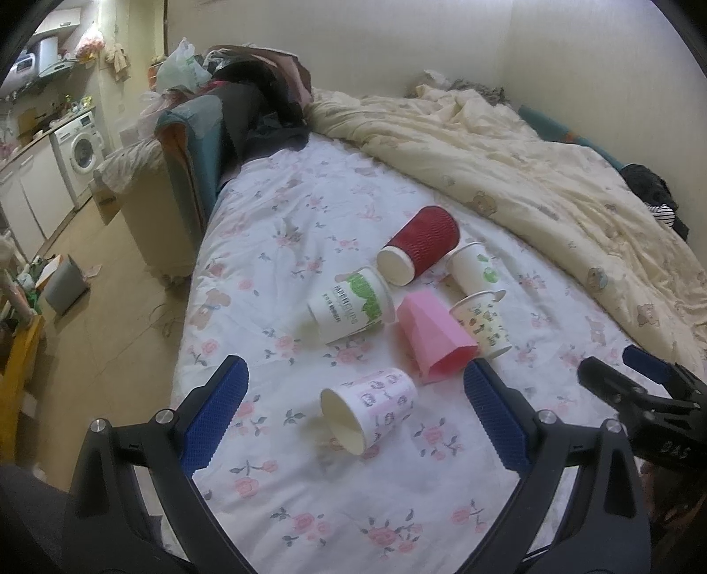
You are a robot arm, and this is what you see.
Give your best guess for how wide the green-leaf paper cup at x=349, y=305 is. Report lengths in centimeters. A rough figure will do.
6 centimeters

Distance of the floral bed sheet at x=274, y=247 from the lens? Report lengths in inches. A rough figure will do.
16 inches

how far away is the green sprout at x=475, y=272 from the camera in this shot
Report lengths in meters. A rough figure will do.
0.35 meters

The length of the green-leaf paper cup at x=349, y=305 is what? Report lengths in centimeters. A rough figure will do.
8 centimeters

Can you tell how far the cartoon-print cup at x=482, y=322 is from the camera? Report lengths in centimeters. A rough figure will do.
28 centimeters

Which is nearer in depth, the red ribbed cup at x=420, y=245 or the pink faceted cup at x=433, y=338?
the pink faceted cup

